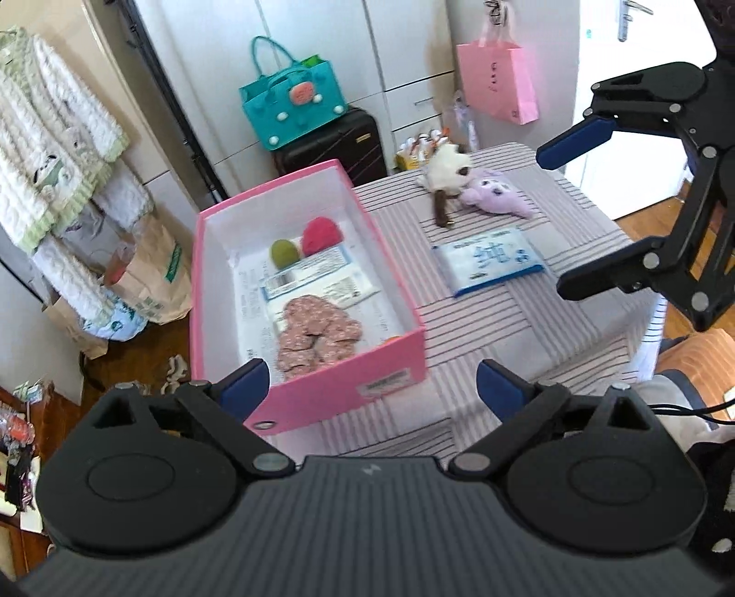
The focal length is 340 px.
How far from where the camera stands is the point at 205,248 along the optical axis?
402mm

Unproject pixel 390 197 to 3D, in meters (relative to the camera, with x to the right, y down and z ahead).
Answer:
(0.033, -0.137, 0.537)

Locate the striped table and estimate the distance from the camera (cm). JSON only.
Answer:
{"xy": [528, 321], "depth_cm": 36.0}

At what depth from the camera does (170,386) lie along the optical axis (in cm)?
107.8

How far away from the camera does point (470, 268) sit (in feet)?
1.329

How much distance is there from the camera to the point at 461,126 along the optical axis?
4.230 feet

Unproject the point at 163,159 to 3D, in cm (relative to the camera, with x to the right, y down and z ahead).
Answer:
(-77.7, -46.8, 106.4)

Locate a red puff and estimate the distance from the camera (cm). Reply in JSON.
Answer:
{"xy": [322, 235], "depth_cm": 45.6}

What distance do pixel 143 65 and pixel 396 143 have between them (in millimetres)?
1124

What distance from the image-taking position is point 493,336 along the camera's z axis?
35.9 cm

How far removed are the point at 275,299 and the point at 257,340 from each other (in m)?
0.056

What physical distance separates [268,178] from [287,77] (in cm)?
44.2

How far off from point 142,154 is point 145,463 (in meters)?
1.347

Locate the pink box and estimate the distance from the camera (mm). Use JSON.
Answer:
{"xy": [349, 391], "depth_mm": 295}

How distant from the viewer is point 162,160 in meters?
1.067

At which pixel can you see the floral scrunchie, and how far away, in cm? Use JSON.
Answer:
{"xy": [317, 338], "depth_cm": 36.9}

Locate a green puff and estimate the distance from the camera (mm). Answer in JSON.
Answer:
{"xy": [283, 251], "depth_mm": 453}

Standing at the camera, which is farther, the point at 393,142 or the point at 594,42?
the point at 393,142

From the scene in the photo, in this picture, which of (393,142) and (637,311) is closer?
(637,311)

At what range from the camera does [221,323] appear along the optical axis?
377 mm

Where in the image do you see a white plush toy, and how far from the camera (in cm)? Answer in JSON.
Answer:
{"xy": [448, 167], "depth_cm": 47.1}

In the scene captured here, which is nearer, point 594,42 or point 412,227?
point 412,227

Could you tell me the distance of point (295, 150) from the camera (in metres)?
0.985
